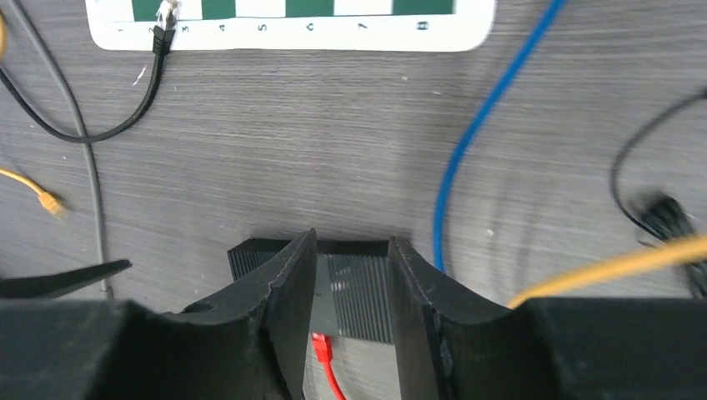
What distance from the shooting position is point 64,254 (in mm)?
435

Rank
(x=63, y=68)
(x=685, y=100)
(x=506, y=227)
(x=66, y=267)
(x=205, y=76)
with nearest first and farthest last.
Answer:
(x=685, y=100) → (x=506, y=227) → (x=205, y=76) → (x=63, y=68) → (x=66, y=267)

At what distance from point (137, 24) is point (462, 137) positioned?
274 mm

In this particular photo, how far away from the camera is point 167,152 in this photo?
0.317 m

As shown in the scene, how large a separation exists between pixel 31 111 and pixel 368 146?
0.374 metres

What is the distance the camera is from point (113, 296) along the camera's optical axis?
413mm

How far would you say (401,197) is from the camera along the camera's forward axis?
0.786ft

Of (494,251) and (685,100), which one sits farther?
(494,251)

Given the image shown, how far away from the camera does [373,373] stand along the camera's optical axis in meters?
0.288

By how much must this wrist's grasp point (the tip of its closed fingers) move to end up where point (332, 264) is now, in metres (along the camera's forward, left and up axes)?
(0.094, 0.013, -0.026)

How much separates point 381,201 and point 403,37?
103 mm

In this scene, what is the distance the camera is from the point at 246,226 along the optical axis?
0.990ft

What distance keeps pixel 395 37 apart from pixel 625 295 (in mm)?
198

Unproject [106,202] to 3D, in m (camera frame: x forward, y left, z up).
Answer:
(0.372, 0.260, -0.001)

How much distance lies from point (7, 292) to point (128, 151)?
7.31 inches

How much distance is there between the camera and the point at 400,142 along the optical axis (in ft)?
0.755

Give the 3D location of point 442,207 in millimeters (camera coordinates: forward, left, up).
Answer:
(228, -55, -4)

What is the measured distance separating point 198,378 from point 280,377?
0.039 meters

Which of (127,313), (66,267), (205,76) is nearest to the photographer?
(127,313)

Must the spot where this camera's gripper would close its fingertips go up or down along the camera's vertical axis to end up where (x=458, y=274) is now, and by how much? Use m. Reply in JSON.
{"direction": "down", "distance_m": 0.032}

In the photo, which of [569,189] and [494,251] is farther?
[494,251]

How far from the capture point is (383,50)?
0.218 m

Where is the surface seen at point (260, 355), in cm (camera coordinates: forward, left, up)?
(6.9, 1.8, -3.0)

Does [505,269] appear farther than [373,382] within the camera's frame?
No

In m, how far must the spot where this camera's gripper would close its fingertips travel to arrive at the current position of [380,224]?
0.103

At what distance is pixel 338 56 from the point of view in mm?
232

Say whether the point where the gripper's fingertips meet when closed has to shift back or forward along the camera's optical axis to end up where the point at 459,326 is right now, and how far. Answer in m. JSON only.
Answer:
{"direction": "back", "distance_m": 0.104}
